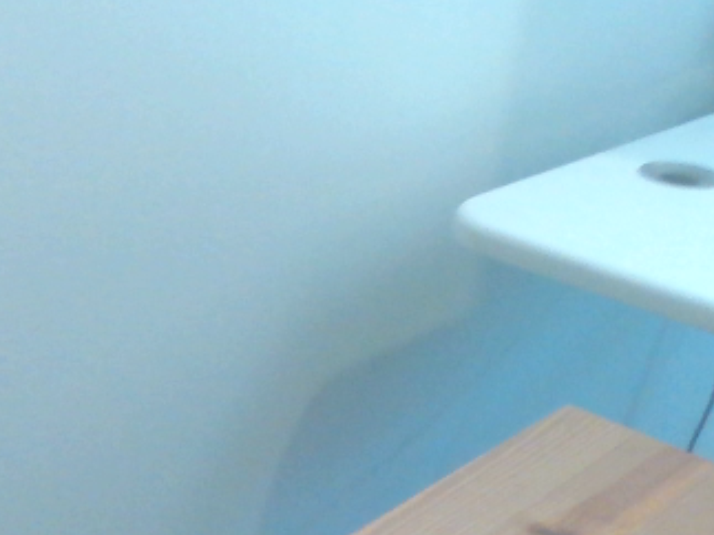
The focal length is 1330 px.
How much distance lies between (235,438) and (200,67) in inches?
10.73

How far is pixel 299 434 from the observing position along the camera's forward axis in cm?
97.9

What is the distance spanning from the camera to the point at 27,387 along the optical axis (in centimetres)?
76.4

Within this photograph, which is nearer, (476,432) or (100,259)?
(100,259)

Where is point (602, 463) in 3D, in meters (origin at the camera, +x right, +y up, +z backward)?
(0.121, -0.097, -0.661)

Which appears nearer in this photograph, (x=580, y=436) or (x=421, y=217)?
(x=580, y=436)

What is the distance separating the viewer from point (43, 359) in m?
0.766

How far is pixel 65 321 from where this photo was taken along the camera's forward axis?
770 millimetres

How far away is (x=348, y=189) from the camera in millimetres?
934

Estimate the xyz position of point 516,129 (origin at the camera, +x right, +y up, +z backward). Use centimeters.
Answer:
(12.8, 11.1, -108.0)

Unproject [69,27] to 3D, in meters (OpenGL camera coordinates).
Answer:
(-0.152, 0.127, -0.710)

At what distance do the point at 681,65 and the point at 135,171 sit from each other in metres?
0.666

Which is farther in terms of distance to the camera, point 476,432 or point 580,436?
point 476,432

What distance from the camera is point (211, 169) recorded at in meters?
0.824

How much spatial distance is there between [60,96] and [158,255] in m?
0.130

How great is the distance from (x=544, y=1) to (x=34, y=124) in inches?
19.08

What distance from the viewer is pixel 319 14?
2.809 ft

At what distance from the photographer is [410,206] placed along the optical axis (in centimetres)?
99.9

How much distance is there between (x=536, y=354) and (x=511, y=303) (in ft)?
0.274

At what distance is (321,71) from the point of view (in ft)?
2.875

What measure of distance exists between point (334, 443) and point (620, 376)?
449 mm
